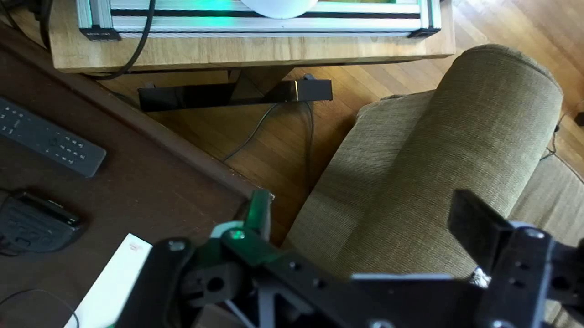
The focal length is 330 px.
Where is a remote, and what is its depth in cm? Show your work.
Pixel: (49, 139)
Edge pixels: (39, 153), (54, 123)
Size in pixels = √((54 - 39)² + (153 - 123)²) = 34 px
Real size ≈ 4.6 cm
Distance = focal length · real size / size in pixels = 330 · 4.6 / 34 = 44.6 cm
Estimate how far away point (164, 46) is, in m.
0.46
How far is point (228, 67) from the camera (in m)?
0.50
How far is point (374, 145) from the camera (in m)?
0.91
